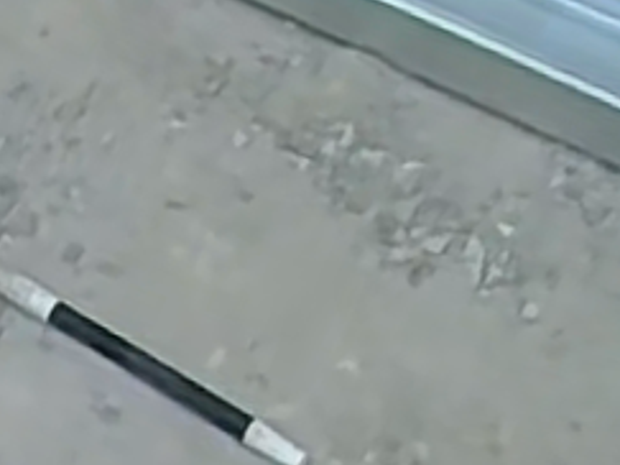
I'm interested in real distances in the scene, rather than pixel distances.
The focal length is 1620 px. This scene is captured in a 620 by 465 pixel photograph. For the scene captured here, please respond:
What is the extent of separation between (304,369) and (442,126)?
12.2cm

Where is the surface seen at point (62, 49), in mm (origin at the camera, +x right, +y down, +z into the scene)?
(-103, -76, 673)

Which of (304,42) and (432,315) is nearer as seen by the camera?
(432,315)

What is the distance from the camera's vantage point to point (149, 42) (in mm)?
675

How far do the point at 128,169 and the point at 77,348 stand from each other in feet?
0.27

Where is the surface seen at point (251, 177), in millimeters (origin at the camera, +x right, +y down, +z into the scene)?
(-23, -21, 634)

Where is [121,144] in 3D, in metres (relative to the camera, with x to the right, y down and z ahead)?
(-0.075, -0.035, 0.643)

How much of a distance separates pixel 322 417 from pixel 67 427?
91mm

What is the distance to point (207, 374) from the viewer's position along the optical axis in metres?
0.58

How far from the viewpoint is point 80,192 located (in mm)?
630

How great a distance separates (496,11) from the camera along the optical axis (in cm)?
72.2

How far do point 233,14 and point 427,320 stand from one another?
0.552ft

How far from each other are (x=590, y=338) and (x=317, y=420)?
0.350 ft

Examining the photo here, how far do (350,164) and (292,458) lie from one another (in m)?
0.13

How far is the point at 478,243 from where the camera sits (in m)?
0.62

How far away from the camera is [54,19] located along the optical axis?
683mm

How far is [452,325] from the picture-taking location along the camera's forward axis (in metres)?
0.60

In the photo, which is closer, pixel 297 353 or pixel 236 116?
pixel 297 353

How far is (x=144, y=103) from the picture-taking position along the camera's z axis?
654 mm

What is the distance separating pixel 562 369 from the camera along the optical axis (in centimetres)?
59.2
